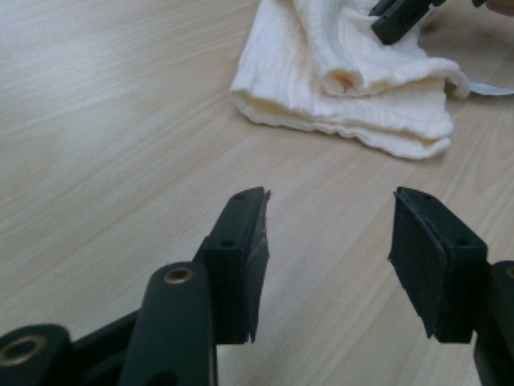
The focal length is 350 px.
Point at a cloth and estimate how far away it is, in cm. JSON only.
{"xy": [333, 84], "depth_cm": 21.9}
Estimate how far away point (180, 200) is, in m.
0.17
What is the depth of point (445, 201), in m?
0.20
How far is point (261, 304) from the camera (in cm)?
14.6
